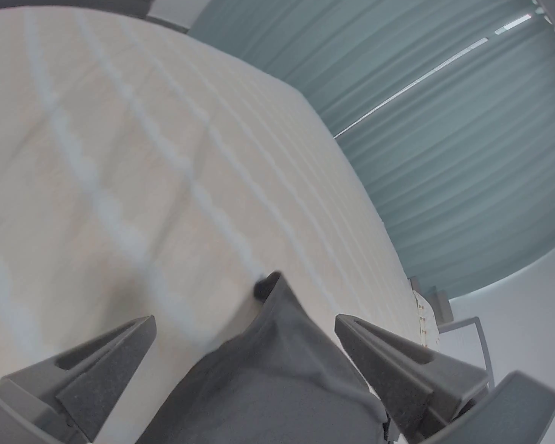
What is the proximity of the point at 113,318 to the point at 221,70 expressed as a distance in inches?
17.60

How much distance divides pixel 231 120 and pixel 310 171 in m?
0.209

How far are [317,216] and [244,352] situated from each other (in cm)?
25.0

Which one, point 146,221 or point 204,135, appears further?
point 204,135

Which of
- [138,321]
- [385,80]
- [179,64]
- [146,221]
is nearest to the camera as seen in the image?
[138,321]

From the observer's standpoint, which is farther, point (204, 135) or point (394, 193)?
point (394, 193)

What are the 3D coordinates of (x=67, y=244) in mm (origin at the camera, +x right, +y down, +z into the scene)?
(-110, 12, 68)

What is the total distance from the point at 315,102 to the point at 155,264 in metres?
1.478

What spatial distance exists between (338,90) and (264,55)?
61.8 cm

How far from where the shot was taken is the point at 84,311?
0.210 ft

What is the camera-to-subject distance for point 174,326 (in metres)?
0.100

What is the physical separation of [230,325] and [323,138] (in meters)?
0.793

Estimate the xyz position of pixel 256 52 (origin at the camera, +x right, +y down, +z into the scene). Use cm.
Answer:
(-11.3, -130.7, 122.6)

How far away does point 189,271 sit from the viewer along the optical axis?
123 mm

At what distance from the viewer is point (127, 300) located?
84mm

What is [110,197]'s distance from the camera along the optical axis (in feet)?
0.319

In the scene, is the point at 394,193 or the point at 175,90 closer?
the point at 175,90

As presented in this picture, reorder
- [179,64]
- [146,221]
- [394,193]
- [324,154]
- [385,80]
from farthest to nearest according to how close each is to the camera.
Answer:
[394,193]
[385,80]
[324,154]
[179,64]
[146,221]

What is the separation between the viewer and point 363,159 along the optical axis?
1.301 metres

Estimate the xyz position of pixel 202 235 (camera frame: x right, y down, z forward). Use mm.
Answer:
(-57, 10, 144)

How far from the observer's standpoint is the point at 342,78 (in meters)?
1.129

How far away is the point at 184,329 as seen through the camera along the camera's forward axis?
4.09 inches

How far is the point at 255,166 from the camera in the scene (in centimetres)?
24.8
